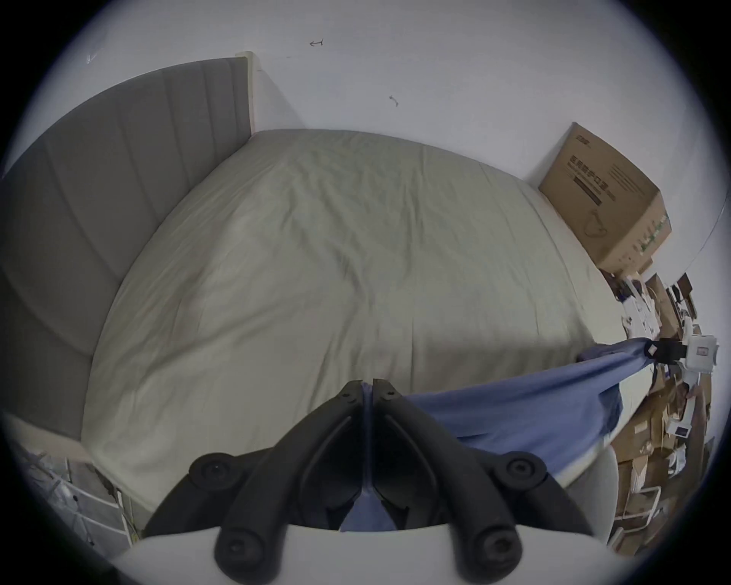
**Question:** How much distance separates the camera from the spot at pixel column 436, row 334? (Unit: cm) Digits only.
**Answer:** 27.9

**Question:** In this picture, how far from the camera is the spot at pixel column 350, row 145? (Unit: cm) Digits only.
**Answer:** 61.8

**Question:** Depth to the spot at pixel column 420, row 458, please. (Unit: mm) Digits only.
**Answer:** 54

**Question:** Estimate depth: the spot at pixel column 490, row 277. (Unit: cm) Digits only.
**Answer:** 36.0

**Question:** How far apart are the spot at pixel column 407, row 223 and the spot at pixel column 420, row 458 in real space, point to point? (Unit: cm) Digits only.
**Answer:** 40.1

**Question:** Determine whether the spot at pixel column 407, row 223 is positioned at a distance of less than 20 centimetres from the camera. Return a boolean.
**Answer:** False

